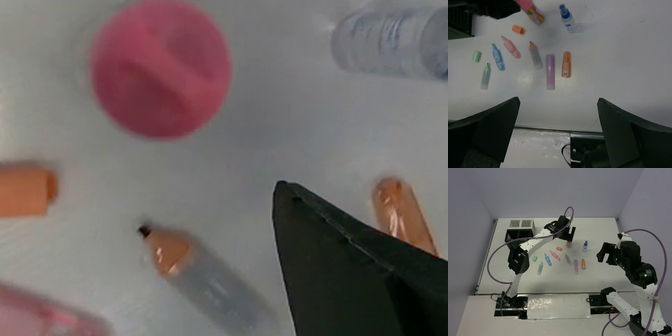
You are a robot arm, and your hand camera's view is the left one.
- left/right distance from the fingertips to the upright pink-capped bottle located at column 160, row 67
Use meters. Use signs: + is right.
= 0.010
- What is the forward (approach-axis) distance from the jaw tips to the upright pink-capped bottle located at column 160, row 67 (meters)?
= 0.026
